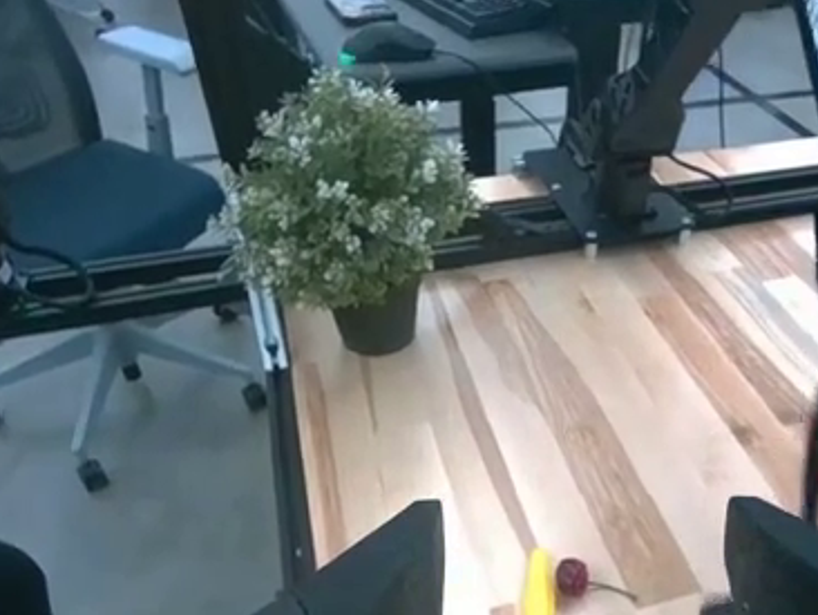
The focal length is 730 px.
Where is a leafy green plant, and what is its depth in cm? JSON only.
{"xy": [349, 193], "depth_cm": 49.6}
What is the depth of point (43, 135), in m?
1.622
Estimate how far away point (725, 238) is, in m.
0.780
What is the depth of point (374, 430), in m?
0.559
